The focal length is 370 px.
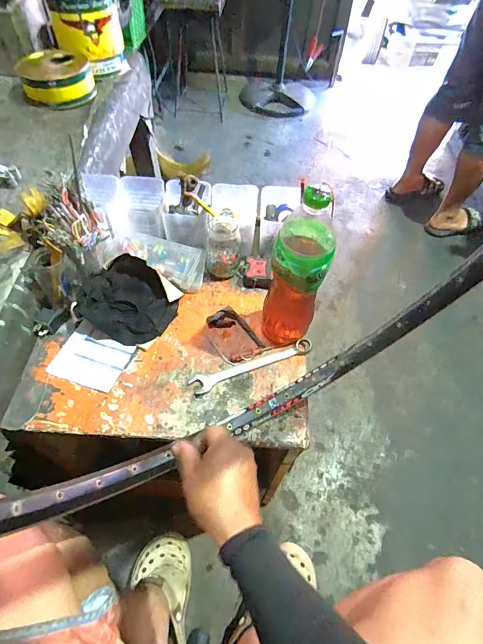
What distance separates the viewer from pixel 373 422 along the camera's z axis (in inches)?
40.94

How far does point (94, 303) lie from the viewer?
62.4 cm

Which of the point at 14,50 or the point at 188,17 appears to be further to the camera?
the point at 188,17

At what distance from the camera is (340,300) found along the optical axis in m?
1.31

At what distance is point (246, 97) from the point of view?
2.06m

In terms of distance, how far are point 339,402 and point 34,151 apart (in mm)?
970

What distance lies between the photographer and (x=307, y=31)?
1.97 metres

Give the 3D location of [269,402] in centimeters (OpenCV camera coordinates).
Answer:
(4.0, 11.5, 53.1)

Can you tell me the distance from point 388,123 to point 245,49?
923 millimetres

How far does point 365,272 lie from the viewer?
1.36m

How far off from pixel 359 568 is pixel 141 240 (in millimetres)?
861

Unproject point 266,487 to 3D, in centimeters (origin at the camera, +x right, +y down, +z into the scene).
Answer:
(4.9, 32.1, 72.0)

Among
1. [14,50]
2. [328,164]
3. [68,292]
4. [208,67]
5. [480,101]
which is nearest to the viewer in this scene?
[68,292]

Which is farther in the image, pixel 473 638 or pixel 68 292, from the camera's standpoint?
pixel 68 292

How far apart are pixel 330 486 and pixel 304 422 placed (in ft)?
1.66

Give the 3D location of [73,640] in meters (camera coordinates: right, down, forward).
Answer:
(-0.179, 0.339, 0.395)

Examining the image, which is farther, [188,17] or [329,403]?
[188,17]

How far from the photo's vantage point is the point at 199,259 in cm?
65.3

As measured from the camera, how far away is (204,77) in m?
2.00

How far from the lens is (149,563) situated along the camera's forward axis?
31.01 inches

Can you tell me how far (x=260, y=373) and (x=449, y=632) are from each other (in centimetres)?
38.5

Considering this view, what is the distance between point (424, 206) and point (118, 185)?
4.695ft

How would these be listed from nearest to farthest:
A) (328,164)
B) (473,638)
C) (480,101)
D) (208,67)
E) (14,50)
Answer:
1. (473,638)
2. (14,50)
3. (480,101)
4. (328,164)
5. (208,67)
